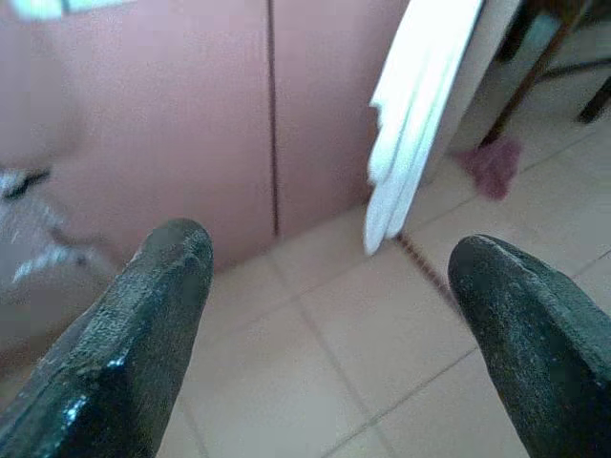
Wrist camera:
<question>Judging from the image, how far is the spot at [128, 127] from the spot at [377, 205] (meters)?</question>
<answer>roughly 0.474 m</answer>
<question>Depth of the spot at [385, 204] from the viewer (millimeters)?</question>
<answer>Looks like 759 mm.</answer>
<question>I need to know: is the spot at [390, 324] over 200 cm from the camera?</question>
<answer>no</answer>
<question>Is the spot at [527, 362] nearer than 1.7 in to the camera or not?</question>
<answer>no</answer>
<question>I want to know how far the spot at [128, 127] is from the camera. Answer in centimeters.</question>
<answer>Maybe 48.6 cm.</answer>
